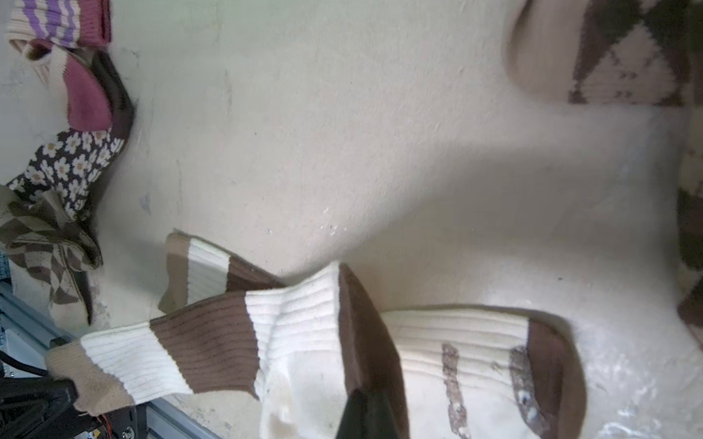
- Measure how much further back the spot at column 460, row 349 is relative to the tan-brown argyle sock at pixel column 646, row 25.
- around 6 centimetres
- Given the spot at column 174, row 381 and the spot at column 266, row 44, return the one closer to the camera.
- the spot at column 266, row 44
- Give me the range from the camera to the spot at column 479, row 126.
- around 15 centimetres
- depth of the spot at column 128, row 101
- around 29 centimetres
